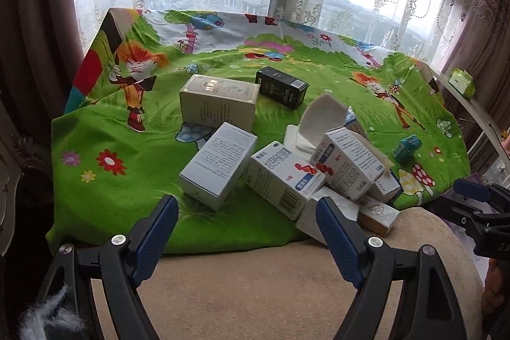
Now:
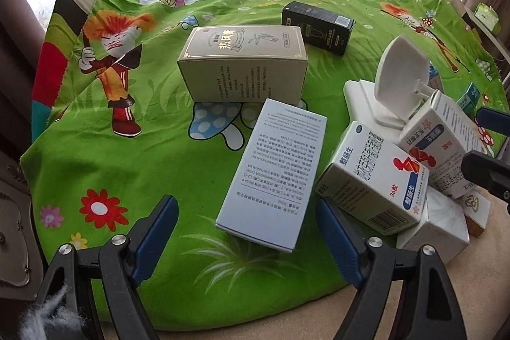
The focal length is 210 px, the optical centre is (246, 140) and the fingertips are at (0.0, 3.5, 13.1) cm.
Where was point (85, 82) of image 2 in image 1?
[110, 89]
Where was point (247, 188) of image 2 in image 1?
[201, 160]
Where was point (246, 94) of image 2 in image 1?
[216, 122]
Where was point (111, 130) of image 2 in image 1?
[127, 123]
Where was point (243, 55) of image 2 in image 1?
[217, 96]
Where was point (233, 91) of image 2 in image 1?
[209, 118]
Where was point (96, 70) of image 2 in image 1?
[120, 83]
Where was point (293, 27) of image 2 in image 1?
[255, 84]
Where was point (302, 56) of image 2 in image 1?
[252, 102]
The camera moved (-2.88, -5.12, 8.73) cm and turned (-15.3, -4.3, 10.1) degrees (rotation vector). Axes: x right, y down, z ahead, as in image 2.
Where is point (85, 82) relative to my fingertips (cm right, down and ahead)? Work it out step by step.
In image 1: (110, 89)
Lens distortion: too large to triangulate
Depth: about 18.8 cm
Right of the camera: about -19.1 cm
Down from the camera: about -7.0 cm
Offset = (right, down, depth) - fingertips = (-19.1, -7.0, 18.8) - (0.0, 3.5, 13.1) = (-19.1, -10.5, 5.7) cm
Is that point where the fingertips would close? no
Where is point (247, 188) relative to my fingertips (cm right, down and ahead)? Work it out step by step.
In image 1: (201, 160)
Lens distortion: small
Corrected for the turn = (201, 160) rotated by (15.3, 4.3, -10.1) degrees = (216, 110)
Shift in y = 110 - 188 = -78 px
Pixels from centre = 110 - 140 = -30 px
Depth = (focal length * move down - pixels from centre * move ahead) / shift = (210 * (-5.12) - (-30) * 8.73) / (-78) = (-1075.2 - (-261.9)) / (-78) = -813.3 / (-78) = 10.4 cm
Right of the camera = (x - centre x) * depth / focal length = (247 - 246) * 10.4 / 210 = 0.0 cm
Down from the camera = (y - centre y) * depth / focal length = (188 - 140) * 10.4 / 210 = 2.4 cm
Offset = (right, down, depth) - fingertips = (0.0, 2.4, 10.4) - (0.0, 3.5, 13.1) = (0.0, -1.1, -2.7) cm
Is that point where the fingertips would close? maybe
